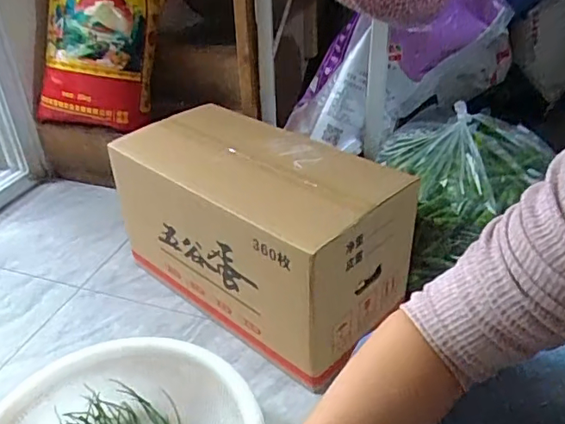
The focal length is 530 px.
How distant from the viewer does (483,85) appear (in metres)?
1.69

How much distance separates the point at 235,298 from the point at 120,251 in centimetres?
43.9

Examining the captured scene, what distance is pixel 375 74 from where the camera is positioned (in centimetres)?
119.3

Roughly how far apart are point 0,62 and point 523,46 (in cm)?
150.1

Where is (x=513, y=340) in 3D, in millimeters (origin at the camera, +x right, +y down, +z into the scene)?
(147, 82, 338)

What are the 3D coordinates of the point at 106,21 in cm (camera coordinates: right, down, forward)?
(-48.4, -52.0, 145.0)

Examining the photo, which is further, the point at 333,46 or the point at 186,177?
the point at 333,46

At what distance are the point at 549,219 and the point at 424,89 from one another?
42.07 inches

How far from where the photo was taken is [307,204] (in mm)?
883

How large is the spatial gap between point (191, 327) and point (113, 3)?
0.94 m

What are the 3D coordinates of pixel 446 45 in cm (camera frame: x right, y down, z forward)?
(36.5, -37.1, 119.9)

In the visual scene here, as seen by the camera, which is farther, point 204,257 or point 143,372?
point 204,257

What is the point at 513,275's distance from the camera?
0.32 metres

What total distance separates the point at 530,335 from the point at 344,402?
0.12 m

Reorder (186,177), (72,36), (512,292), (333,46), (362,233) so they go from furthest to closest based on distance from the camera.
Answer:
(72,36)
(333,46)
(186,177)
(362,233)
(512,292)

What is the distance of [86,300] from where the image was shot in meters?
1.19

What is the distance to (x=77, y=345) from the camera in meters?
1.07

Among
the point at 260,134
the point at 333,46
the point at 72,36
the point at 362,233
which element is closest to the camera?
the point at 362,233

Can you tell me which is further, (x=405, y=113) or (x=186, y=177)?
(x=405, y=113)

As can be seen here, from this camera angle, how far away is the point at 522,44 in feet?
5.27

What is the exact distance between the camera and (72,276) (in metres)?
1.27

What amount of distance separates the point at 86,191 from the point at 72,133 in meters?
0.18

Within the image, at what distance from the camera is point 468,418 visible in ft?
1.41
